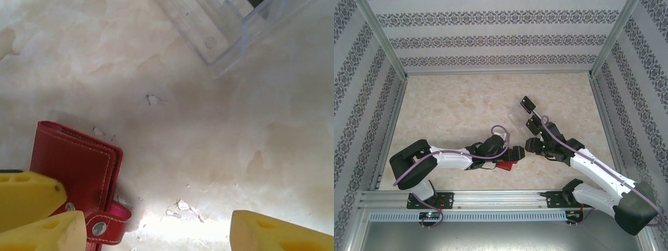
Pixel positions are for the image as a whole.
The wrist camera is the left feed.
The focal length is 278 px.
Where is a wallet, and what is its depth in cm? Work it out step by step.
Location: (75, 166)
Edge pixels: (58, 123), (115, 244)
Size in pixels = sqrt((115 - 58)^2 + (244 - 123)^2) = 134 px
Actual size: about 10.0 cm
Distance = focal length * actual size / size in pixels = 278 * 10.0 / 134 = 20.7 cm
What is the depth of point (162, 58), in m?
0.185
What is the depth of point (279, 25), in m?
0.154
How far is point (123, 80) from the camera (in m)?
0.198
